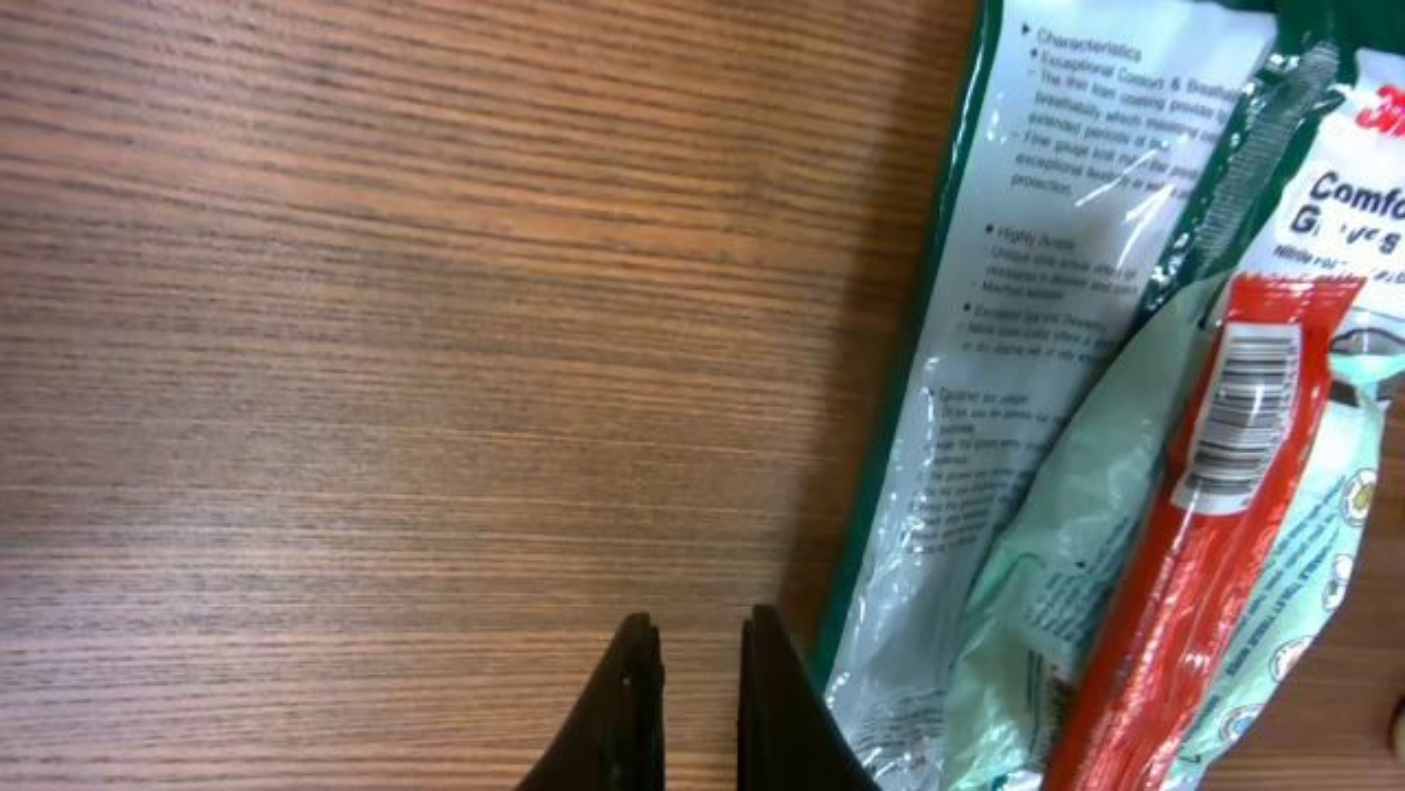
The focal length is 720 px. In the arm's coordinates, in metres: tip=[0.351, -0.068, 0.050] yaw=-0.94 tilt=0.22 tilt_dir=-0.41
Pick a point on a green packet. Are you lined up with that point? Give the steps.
Green packet: at (1300, 194)
Going straight down, the gripper lands at: (645, 454)
Error right in the picture ~ 0.134 m
Error up in the picture ~ 0.056 m
Picture right, in the arm's axes = (cos(yaw), sin(yaw)) = (cos(-0.94), sin(-0.94)) = (0.590, -0.808)
Picture up, in the arm's axes = (-sin(yaw), cos(yaw)) = (0.808, 0.590)
Move = error right * picture right + error up * picture up = 0.134 * (0.590, -0.808) + 0.056 * (0.808, 0.590) = (0.124, -0.075) m
Target = tip + move = (0.351, -0.068) + (0.124, -0.075) = (0.475, -0.143) m
Length of the move = sqrt(0.124**2 + (-0.075)**2) = 0.145 m
Lined up (within 0.02 m)? 0.145 >= 0.02, so no
